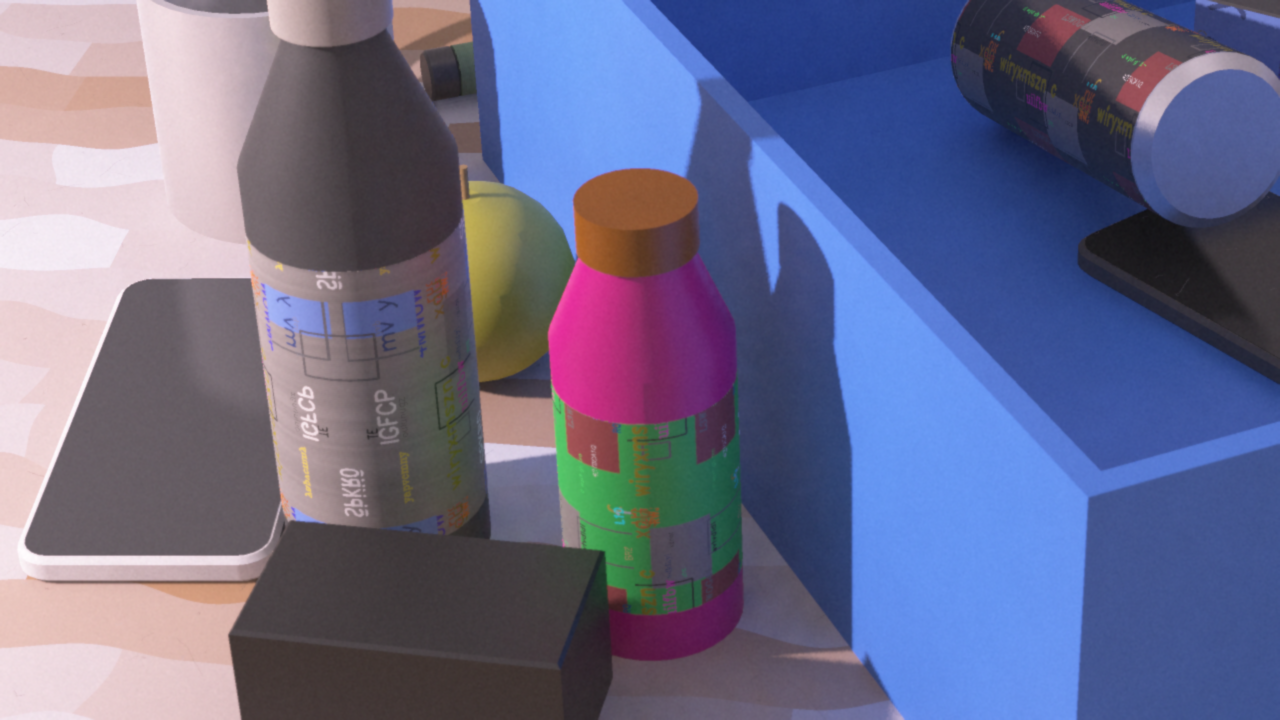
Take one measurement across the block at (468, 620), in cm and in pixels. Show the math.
True size ≈ 9.1 cm
Edges: (235, 620), (609, 620)
Apparent size = 609 - 235 = 374 px
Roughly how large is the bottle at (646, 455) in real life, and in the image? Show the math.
True size ≈ 12.8 cm
Edges: (634, 168), (656, 660)
Apparent size = √((656 - 634)² + (660 - 168)²) = 492 px
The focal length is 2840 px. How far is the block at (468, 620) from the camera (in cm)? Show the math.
Depth = focal length · true size / apparent size = 2840 · 9.1 / 374 = 69.1 cm
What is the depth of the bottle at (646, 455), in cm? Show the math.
Depth = focal length · true size / apparent size = 2840 · 12.8 / 492 = 73.9 cm
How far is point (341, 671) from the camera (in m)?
0.673
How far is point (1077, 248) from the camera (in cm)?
88.1
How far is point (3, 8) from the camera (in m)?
1.068
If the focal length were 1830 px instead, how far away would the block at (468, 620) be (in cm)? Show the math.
Depth = focal length · true size / apparent size = 1830 · 9.1 / 374 = 44.5 cm
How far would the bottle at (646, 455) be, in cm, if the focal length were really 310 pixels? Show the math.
Depth = focal length · true size / apparent size = 310 · 12.8 / 492 = 8.1 cm
